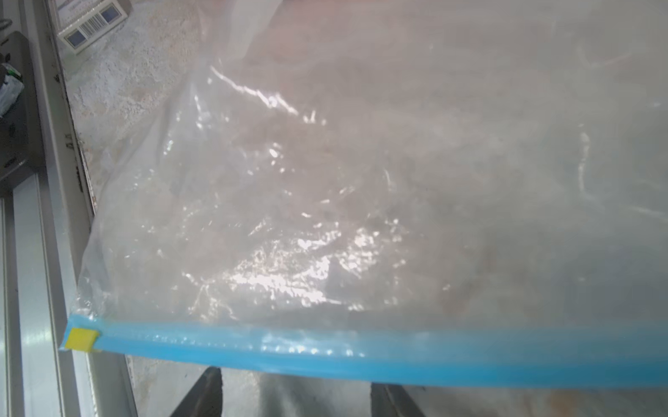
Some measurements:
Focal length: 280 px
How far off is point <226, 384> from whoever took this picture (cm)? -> 11.5 cm
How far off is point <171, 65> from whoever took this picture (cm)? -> 21.0 cm
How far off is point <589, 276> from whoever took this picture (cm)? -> 11.3 cm
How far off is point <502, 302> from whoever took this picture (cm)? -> 11.3 cm
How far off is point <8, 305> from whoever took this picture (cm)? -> 14.5 cm
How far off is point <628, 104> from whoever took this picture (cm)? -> 13.5 cm
